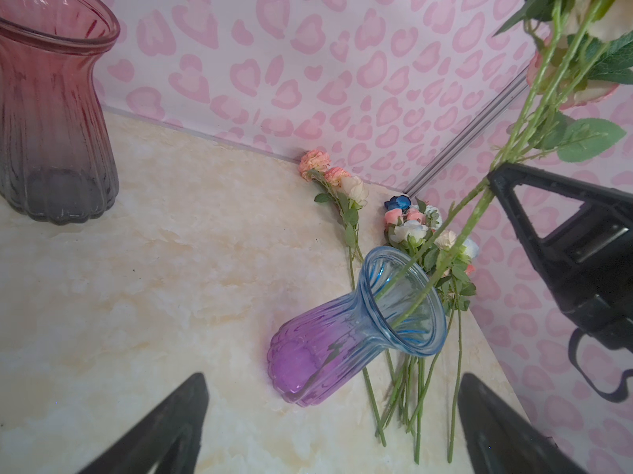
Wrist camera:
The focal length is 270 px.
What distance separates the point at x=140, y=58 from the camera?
around 44.2 cm
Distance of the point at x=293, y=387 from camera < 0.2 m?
no
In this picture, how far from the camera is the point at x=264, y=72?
around 50.9 cm
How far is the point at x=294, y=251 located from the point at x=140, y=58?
around 38.5 cm
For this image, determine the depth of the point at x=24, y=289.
around 28.4 cm
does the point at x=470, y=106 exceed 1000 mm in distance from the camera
no
